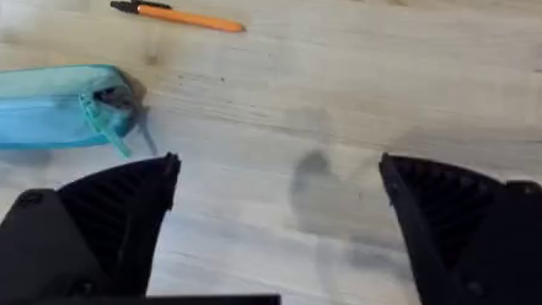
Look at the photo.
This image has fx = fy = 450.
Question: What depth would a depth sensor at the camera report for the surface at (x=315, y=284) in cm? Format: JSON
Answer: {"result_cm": 43.0}

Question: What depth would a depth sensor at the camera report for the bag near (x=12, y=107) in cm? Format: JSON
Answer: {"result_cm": 39.5}

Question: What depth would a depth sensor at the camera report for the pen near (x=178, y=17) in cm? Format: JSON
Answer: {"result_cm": 45.4}

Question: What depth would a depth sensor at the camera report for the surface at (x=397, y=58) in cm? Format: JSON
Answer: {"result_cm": 41.4}

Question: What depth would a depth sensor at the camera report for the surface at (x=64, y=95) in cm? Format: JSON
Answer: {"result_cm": 38.8}

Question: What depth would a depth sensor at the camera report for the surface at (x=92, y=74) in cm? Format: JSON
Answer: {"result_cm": 41.8}

